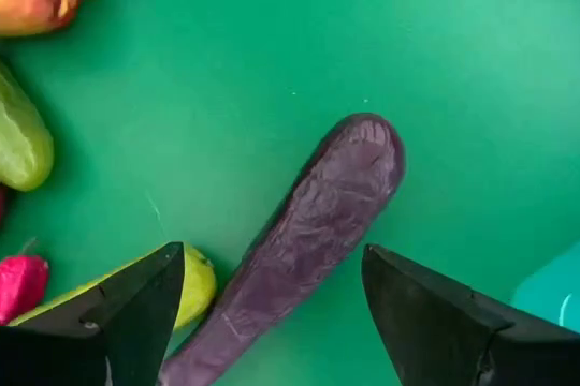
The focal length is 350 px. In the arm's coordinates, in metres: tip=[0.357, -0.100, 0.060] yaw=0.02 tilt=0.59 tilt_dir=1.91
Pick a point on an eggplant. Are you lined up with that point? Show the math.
Eggplant: pixel (312, 241)
Spot straight below the gripper: (288, 259)
Offset right in the picture ~ 0.010 m
Offset up in the picture ~ 0.008 m
Picture right, in the arm's axes = (cos(yaw), sin(yaw)) = (cos(0.02), sin(0.02)) = (1.000, 0.020)
Picture up, in the arm's axes = (-sin(yaw), cos(yaw)) = (-0.020, 1.000)
Move = offset right * picture right + offset up * picture up = 0.010 * (1.000, 0.020) + 0.008 * (-0.020, 1.000) = (0.010, 0.008) m
Goal = tip + move = (0.357, -0.100) + (0.010, 0.008) = (0.367, -0.092) m
Distance to move = sqrt(0.010**2 + 0.008**2) = 0.013 m
Lined up (within 0.02 m)? 0.013 < 0.02, so yes
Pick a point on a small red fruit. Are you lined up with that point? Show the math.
Small red fruit: pixel (14, 287)
Spot straight below the gripper: (288, 259)
Offset right in the picture ~ -0.144 m
Offset up in the picture ~ -0.014 m
Picture right, in the arm's axes = (cos(yaw), sin(yaw)) = (cos(0.02), sin(0.02)) = (1.000, 0.020)
Picture up, in the arm's axes = (-sin(yaw), cos(yaw)) = (-0.020, 1.000)
Move = offset right * picture right + offset up * picture up = -0.144 * (1.000, 0.020) + (-0.014) * (-0.020, 1.000) = (-0.144, -0.017) m
Goal = tip + move = (0.357, -0.100) + (-0.144, -0.017) = (0.213, -0.117) m
Distance to move = sqrt((-0.144)**2 + (-0.017)**2) = 0.145 m
Lined up (within 0.02 m)? 0.145 >= 0.02, so no
